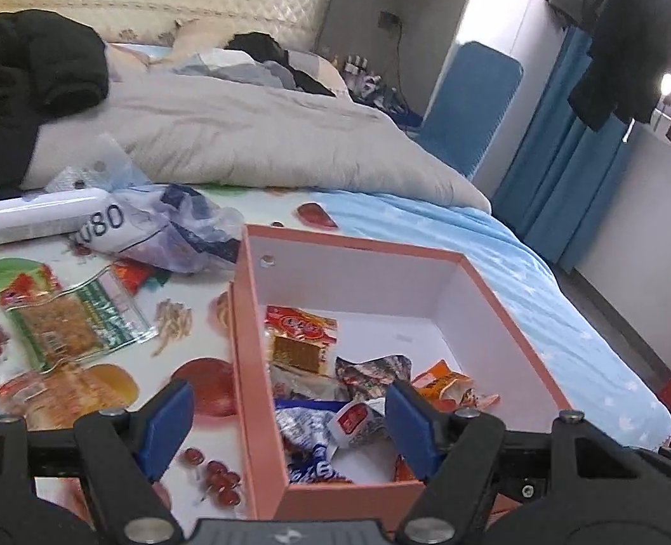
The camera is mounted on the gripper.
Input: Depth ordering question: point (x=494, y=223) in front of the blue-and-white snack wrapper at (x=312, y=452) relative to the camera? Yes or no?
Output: No
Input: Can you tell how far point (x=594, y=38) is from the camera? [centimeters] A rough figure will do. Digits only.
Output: 115
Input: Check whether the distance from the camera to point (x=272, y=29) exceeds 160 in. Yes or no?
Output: No
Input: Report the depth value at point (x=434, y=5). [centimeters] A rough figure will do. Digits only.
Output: 188
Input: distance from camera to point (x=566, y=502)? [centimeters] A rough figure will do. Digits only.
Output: 6
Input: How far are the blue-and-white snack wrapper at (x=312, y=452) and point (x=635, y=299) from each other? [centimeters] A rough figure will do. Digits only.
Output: 228
